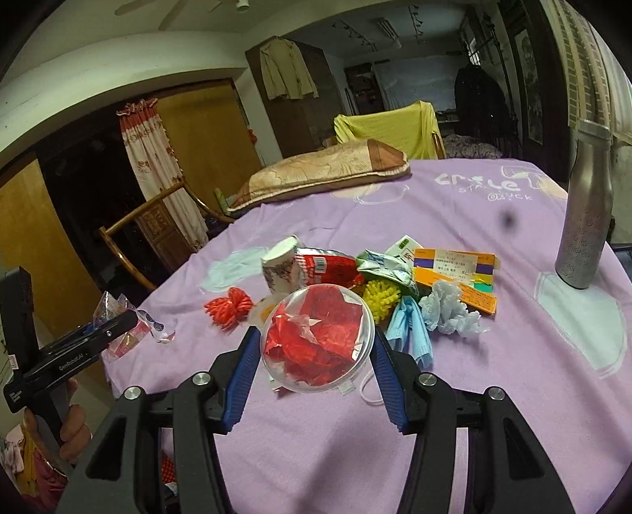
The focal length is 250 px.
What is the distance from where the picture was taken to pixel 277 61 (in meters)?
1.83

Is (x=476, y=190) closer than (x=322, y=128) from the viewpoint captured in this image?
Yes

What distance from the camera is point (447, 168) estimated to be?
0.62m

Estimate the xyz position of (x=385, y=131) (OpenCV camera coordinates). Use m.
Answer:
(0.378, -0.695, 1.193)

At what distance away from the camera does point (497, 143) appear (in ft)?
5.70

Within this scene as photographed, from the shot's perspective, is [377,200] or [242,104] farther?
[242,104]

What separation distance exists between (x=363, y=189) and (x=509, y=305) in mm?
515

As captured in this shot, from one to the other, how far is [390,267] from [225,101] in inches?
107.24

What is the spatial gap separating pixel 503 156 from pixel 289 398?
2496mm

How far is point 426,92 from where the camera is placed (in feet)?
11.95

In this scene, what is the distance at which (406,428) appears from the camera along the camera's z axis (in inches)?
2.26

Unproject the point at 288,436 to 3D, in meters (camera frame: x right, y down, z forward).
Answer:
(-0.024, 0.157, 0.174)

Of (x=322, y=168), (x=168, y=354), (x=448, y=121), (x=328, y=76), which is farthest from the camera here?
(x=448, y=121)

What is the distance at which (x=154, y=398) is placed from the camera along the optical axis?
2.44 inches

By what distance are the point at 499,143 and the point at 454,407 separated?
2.67 m

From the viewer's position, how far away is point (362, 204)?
0.57 metres

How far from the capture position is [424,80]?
3525 mm

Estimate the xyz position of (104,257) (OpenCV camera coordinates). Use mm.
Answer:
(-3291, -56, 2793)

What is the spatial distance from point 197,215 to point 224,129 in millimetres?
980

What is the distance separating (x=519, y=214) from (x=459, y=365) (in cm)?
34.9

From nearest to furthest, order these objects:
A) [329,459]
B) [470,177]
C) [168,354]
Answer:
[329,459], [168,354], [470,177]

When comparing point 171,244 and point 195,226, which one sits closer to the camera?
point 171,244

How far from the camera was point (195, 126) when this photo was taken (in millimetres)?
1869
